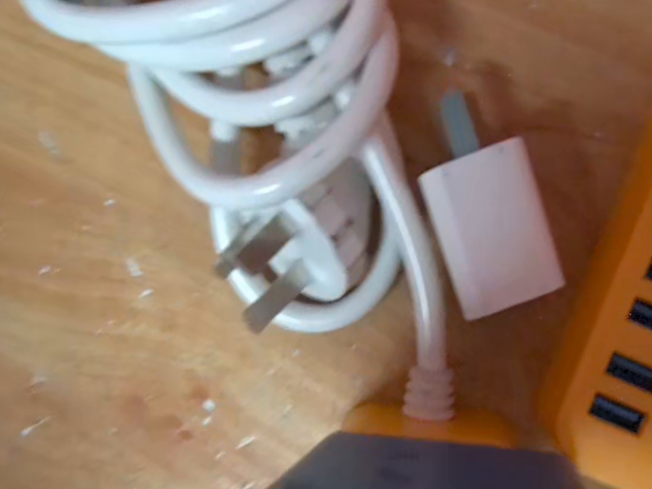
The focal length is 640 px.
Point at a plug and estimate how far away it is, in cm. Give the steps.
Position in the image: (480, 194)
Edge pixels: (449, 94), (516, 305)
Size in pixels = sqrt((516 - 449)**2 + (305 - 94)**2) = 221 px
Actual size ~ 5.0 cm
Depth = focal length * actual size / size in pixels = 640 * 5.0 / 221 = 14.5 cm
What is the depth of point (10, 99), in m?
0.179
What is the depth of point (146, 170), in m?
0.178
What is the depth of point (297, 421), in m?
0.180
